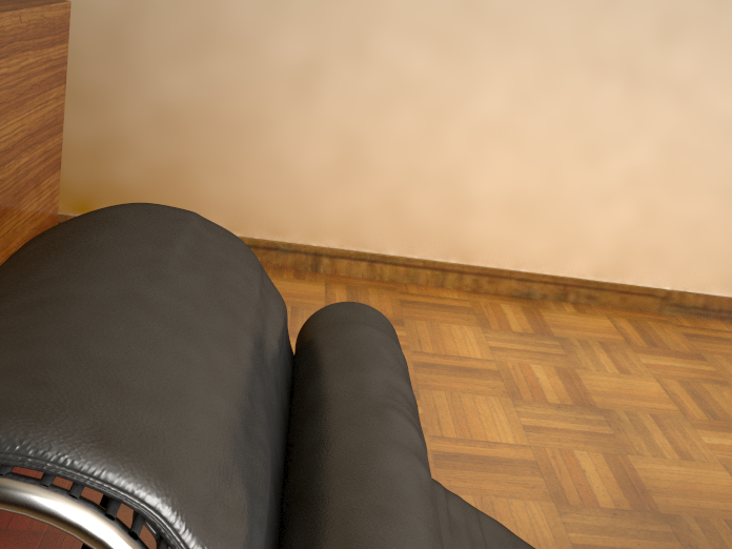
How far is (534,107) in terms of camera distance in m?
3.24

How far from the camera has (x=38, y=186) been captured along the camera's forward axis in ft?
7.41

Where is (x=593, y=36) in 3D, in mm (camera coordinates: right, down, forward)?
(794, -830, 3165)

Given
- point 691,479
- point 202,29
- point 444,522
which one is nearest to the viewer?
point 444,522

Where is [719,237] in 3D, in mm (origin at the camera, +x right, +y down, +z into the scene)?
(1330, -139, 3430)

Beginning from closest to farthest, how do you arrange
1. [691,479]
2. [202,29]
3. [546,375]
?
[691,479] < [546,375] < [202,29]

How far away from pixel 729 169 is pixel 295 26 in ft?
5.44

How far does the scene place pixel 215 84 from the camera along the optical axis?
3.17 meters

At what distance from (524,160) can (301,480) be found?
2.65m

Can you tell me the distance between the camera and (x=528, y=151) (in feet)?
10.8

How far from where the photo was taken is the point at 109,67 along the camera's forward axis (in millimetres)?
3134

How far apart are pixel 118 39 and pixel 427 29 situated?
1.04 metres

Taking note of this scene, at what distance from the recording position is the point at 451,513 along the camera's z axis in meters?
1.17

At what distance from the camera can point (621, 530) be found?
205cm

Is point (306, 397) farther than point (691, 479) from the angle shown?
No

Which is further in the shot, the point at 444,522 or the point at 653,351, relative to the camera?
the point at 653,351

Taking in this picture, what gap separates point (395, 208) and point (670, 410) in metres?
1.20

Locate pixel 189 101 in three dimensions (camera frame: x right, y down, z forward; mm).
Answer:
(-602, -593, 3183)

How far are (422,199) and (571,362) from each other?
815mm

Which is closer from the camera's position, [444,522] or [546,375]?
[444,522]

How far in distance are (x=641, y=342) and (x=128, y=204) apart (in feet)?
8.07

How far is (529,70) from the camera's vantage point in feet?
10.5

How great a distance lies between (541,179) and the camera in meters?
3.33
